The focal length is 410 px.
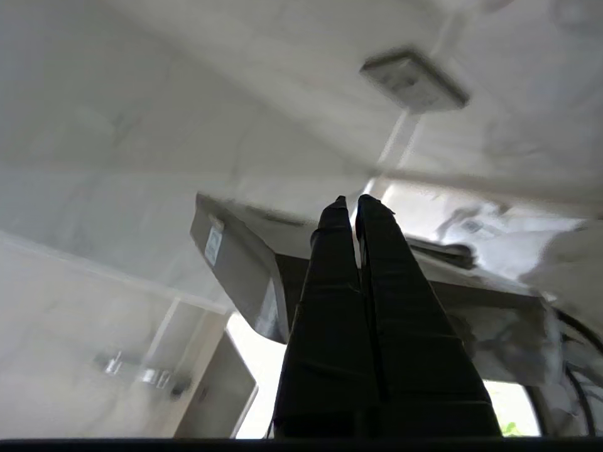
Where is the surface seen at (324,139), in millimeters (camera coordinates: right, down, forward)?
(47, -173, 819)

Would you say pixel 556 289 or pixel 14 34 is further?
pixel 14 34

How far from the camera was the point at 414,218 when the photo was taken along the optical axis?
2.439ft

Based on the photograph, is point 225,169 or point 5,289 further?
point 5,289

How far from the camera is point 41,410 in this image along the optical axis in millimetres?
1209

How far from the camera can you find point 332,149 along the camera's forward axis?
0.833m

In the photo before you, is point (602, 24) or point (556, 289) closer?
point (602, 24)

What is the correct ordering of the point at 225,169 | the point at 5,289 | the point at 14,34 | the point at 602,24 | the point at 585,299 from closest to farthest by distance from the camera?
the point at 602,24
the point at 585,299
the point at 14,34
the point at 225,169
the point at 5,289

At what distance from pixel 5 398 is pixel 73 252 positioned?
766 millimetres

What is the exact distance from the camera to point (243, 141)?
0.761 metres

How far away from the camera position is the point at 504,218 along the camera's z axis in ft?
1.765

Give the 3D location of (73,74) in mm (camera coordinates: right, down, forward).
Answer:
(-344, -230, 637)

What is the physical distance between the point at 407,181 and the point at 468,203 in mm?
222

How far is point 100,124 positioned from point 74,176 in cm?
9.3

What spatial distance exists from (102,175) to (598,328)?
728 millimetres

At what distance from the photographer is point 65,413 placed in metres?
1.216

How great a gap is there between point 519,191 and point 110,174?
2.076 ft

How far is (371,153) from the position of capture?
0.783 m

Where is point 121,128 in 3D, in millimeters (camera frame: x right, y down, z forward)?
(-291, -159, 680)

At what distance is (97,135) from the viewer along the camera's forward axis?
671mm

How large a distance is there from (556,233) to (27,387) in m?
1.355

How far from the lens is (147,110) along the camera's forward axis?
68.8cm

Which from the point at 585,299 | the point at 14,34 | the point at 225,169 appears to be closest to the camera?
the point at 585,299
